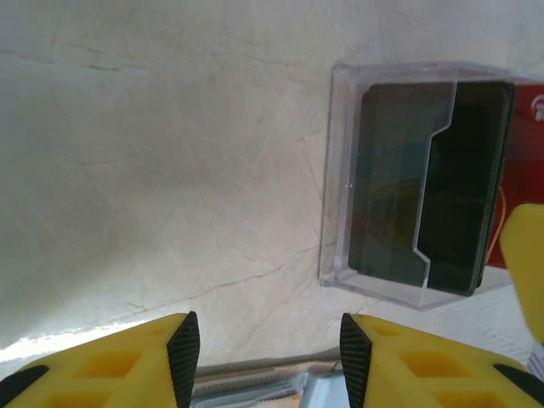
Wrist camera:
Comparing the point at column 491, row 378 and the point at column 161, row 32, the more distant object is the point at column 161, row 32.
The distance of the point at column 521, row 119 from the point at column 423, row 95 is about 5.2 cm.
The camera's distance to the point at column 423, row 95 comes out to 13.6 cm.
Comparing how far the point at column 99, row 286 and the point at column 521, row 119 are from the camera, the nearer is the point at column 99, row 286.
